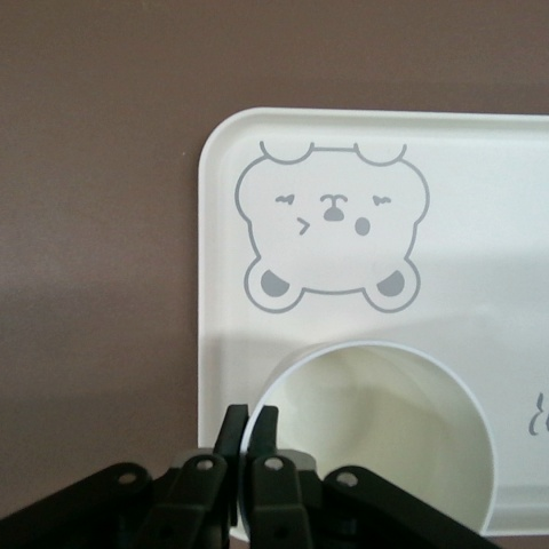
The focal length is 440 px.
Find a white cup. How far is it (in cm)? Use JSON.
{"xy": [378, 406], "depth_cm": 21.2}
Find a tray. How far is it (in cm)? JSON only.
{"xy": [492, 262], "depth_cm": 24.1}
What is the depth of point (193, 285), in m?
0.235
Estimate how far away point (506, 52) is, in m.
0.243
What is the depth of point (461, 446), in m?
0.172
